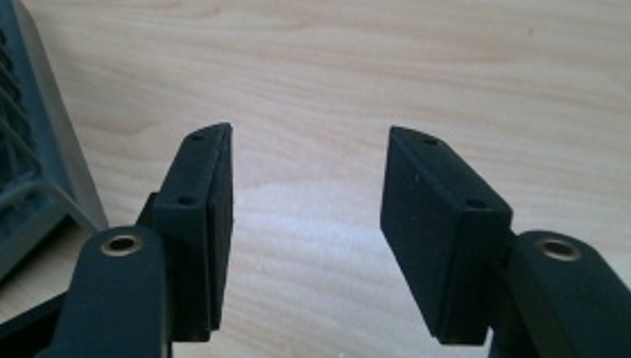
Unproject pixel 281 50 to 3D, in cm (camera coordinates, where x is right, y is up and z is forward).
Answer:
(-2.0, 7.4, 28.1)

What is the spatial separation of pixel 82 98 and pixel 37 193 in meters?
0.108

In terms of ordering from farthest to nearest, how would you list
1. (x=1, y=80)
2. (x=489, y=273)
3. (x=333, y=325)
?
1. (x=1, y=80)
2. (x=333, y=325)
3. (x=489, y=273)

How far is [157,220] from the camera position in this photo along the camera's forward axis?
73mm

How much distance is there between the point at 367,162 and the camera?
231mm

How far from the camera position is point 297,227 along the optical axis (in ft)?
0.710

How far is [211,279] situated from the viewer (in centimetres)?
7.9

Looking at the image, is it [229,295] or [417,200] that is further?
[229,295]

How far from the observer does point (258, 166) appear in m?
0.237

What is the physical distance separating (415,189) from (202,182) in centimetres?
3.8

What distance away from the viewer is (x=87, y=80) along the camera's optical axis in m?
0.291

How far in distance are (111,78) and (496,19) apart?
22.5 cm

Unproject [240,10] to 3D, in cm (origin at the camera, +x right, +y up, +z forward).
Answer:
(-4.8, 10.9, 30.9)

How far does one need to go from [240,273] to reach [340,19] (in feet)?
0.540

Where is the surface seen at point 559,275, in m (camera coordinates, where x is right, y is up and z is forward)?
(0.031, -0.012, 0.068)

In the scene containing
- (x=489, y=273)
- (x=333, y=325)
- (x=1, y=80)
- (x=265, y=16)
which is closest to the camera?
(x=489, y=273)

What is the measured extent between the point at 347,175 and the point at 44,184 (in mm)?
128

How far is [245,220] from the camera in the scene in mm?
221

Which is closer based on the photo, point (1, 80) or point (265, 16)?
point (1, 80)

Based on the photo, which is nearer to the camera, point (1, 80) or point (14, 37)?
point (1, 80)

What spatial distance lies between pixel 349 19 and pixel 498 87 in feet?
0.312

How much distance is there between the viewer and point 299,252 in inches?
8.24

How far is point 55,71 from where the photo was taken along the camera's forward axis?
0.989ft
